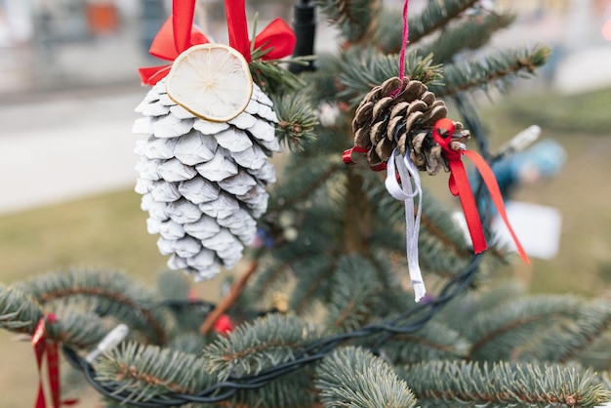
<question>How wide is the dried lemon slice near (211, 82) from the gripper's point of view, in cm?</question>
<answer>4.8</answer>
<question>The natural brown pine cone near (402, 124) width, in cm?</question>
<answer>4.9</answer>
<question>Please check if the frosted white ornament near (203, 180)'s width goes beyond 5 cm.</question>
<answer>Yes</answer>
